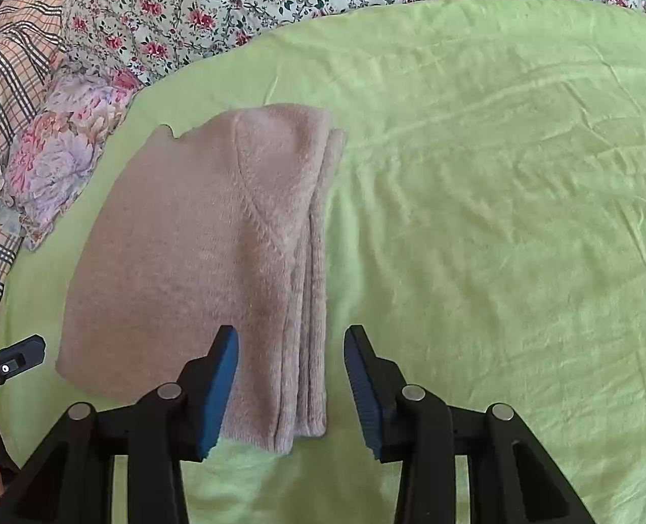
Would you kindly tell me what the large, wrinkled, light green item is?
A cloth or bed sheet
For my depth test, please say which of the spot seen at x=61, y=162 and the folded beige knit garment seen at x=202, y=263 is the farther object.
The spot seen at x=61, y=162.
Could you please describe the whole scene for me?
A folded, beige, fuzzy knit item lies on a wrinkled light green sheet. Floral and checked fabrics are bunched along the top and left edges. Two black gripper fingers with blue inner pads reach in from the bottom.
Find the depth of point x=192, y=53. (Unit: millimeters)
438 mm.
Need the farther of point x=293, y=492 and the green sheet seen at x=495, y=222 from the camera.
The green sheet seen at x=495, y=222.
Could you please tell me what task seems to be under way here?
Folding a garment
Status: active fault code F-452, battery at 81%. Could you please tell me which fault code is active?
The active fault code is F-452.
